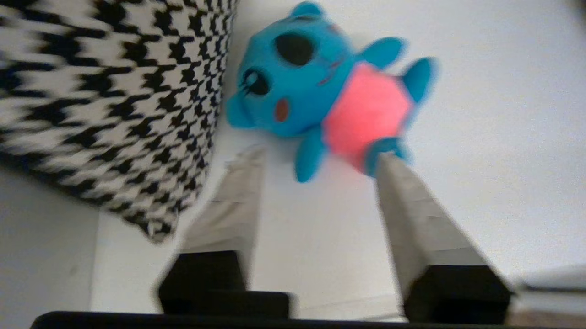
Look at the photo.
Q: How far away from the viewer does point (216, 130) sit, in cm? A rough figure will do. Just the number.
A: 29
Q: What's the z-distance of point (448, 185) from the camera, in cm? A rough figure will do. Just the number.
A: 29
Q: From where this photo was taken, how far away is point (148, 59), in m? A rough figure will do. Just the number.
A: 0.16
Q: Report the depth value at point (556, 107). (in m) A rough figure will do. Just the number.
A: 0.33
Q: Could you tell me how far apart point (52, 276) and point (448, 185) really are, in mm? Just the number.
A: 335
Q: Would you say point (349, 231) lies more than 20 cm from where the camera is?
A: yes
